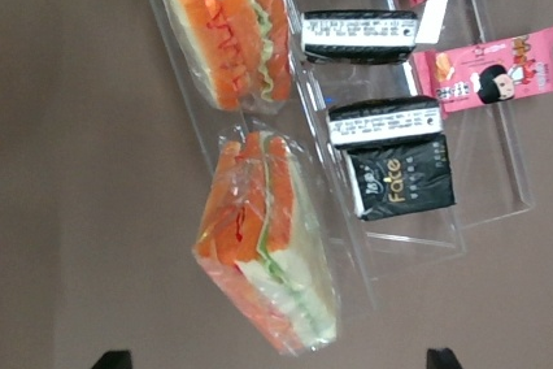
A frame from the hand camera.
| the sandwich from gripper fingertips | 8.2cm |
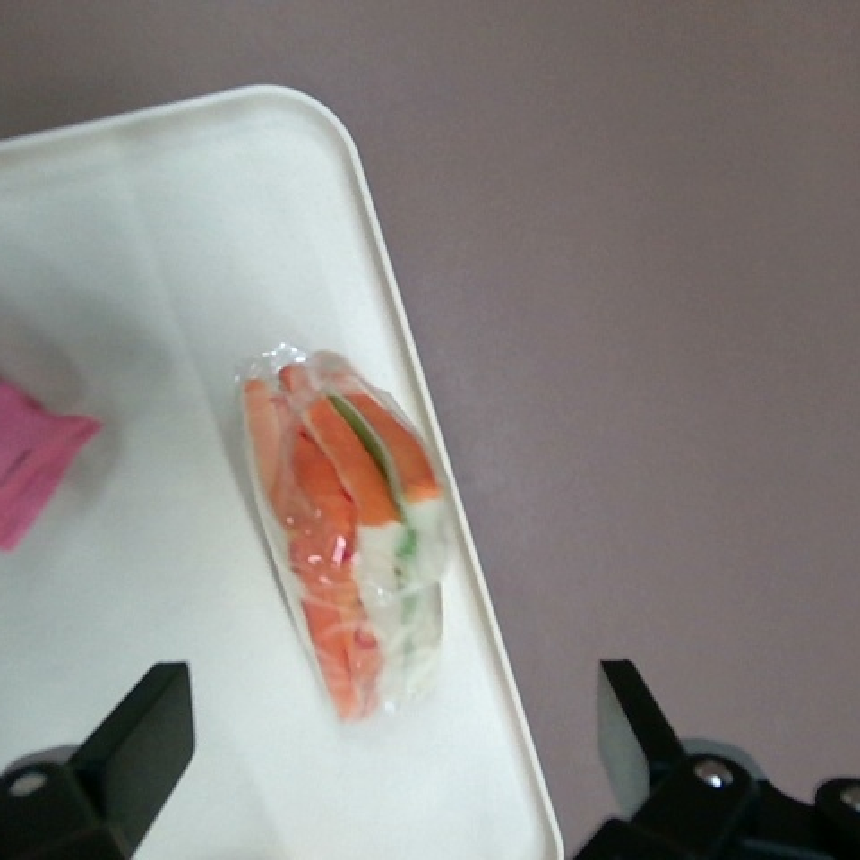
| the tray seen at 133,235 from gripper fingertips | 20.5cm |
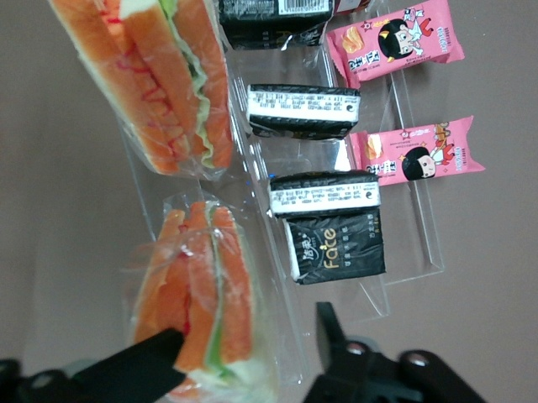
| the sandwich seen at 202,286 from gripper fingertips | 3.1cm |
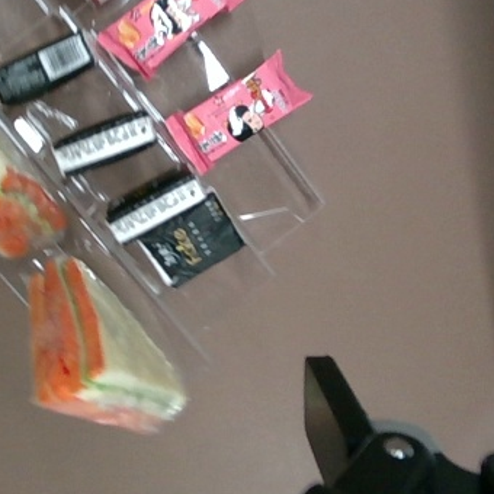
| the sandwich from gripper fingertips | 16.7cm |
